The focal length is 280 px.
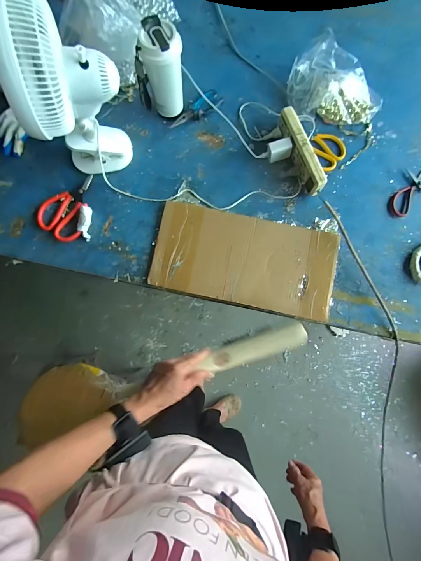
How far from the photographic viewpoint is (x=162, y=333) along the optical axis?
4.352ft

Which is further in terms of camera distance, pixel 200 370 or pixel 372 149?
pixel 372 149

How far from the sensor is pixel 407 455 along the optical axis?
121.2 cm

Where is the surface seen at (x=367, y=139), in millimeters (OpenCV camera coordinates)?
(405, -362, 717)

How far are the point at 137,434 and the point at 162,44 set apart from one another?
2.342ft

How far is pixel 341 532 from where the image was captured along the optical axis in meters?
1.164

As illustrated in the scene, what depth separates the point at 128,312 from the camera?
4.420 ft

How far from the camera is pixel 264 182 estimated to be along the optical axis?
2.282 feet

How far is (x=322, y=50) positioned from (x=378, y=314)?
2.248ft

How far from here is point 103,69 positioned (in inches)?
19.53

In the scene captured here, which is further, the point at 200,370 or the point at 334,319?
the point at 334,319

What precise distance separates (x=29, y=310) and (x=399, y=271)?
157.9cm

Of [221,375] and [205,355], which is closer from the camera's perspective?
[205,355]

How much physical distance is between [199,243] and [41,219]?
0.384 m

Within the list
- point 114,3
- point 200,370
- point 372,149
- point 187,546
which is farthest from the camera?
point 372,149

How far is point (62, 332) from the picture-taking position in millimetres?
1317

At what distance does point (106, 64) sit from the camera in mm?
500

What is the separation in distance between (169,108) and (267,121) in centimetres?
25.1

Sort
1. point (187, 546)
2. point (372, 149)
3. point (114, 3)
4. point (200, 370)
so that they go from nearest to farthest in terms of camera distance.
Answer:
point (187, 546), point (200, 370), point (114, 3), point (372, 149)

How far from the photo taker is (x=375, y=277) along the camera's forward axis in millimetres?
649

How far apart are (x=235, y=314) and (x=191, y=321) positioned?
0.213m

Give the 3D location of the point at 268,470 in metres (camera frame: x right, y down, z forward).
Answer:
(0.245, 0.806, 1.182)

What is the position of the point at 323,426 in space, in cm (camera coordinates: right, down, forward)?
(50.9, 65.8, 125.7)
